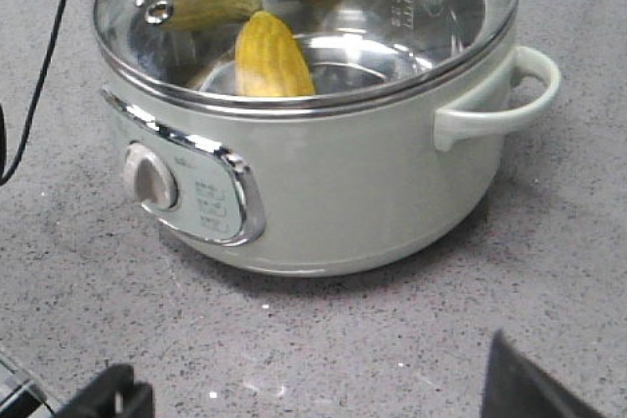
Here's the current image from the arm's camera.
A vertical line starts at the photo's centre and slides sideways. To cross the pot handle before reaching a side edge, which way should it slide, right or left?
Right.
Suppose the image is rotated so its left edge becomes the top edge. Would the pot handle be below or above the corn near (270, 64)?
Below.
